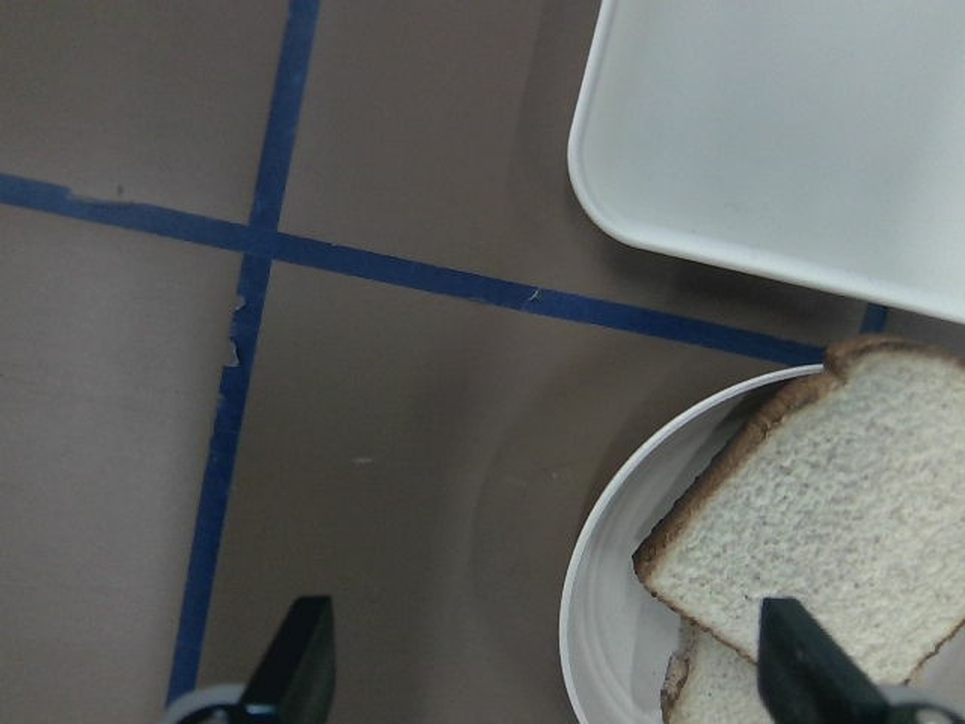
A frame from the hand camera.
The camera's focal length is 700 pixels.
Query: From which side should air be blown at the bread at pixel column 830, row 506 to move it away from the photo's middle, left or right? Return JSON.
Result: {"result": "left"}
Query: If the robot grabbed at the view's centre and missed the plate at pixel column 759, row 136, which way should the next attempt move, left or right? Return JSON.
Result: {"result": "right"}
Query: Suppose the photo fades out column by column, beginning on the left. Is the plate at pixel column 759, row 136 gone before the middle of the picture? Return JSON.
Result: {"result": "no"}
